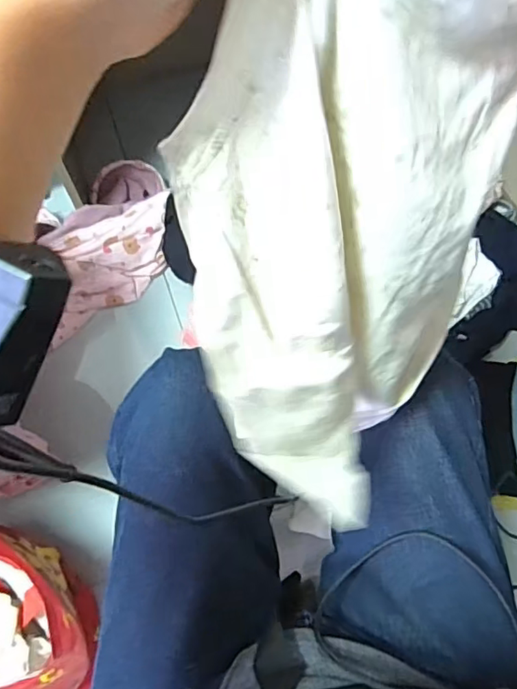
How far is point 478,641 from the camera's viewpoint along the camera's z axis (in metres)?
0.48

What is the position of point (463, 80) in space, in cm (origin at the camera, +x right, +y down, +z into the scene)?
(10.5, -13.6, 25.7)

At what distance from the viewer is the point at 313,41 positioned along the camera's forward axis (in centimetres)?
22.1

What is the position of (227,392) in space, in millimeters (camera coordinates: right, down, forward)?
(-16, 26, 304)

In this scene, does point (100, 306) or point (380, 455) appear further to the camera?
point (100, 306)

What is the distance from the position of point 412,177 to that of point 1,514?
1.02m

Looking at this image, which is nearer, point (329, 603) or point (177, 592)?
point (177, 592)

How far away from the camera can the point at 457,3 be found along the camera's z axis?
0.22 metres

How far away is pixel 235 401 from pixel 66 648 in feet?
1.67

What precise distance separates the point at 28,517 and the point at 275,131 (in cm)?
100.4

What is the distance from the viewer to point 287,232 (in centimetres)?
28.2

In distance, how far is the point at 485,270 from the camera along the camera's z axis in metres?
1.12

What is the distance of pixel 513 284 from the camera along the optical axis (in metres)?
1.14

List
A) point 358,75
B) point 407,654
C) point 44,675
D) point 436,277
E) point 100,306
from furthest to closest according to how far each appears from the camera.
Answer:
point 100,306 > point 44,675 > point 407,654 > point 436,277 > point 358,75

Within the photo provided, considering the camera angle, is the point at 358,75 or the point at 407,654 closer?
the point at 358,75

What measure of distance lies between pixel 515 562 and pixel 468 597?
1.551 ft

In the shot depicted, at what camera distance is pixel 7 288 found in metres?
0.18

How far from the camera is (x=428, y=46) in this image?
23.3 centimetres

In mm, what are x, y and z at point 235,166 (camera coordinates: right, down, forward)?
(-11, -90, 263)

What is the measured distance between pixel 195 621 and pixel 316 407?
0.28 m

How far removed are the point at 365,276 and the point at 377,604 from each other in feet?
1.18

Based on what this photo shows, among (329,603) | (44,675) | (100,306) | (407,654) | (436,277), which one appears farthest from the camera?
(100,306)

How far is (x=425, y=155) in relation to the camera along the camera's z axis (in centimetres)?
26.4
